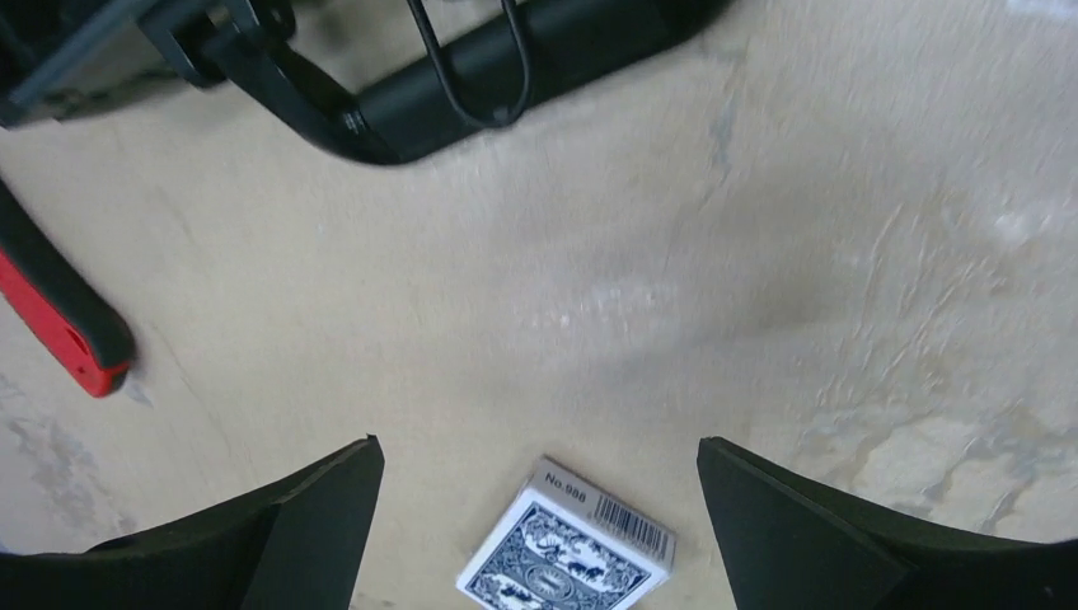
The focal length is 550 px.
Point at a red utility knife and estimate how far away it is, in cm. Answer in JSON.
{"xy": [69, 317], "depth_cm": 26.3}
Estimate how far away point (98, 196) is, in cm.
24.5
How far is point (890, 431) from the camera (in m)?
0.177
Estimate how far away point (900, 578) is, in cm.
6.5
